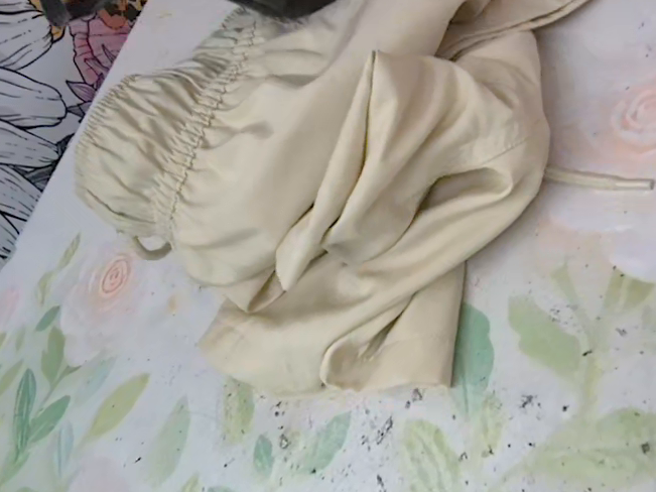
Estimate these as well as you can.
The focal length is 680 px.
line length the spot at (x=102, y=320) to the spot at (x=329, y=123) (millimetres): 283
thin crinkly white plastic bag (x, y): Not in frame
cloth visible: Yes
